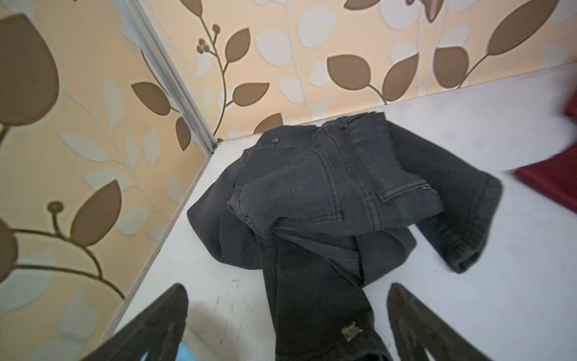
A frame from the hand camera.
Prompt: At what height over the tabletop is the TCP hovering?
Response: 15.6 centimeters

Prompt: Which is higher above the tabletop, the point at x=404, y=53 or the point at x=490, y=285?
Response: The point at x=404, y=53

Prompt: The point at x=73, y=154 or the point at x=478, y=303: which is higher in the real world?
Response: The point at x=73, y=154

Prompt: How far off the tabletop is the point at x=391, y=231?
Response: 3.6 centimeters

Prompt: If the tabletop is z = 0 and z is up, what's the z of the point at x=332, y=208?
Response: 8.2 centimeters

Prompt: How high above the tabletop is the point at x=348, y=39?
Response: 14.4 centimeters

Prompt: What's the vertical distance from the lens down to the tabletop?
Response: 25.2 centimeters

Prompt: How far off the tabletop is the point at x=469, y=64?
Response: 3.5 centimeters

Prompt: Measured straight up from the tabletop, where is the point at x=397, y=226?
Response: 4.4 centimeters

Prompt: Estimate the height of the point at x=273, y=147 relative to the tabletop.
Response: 9.2 centimeters

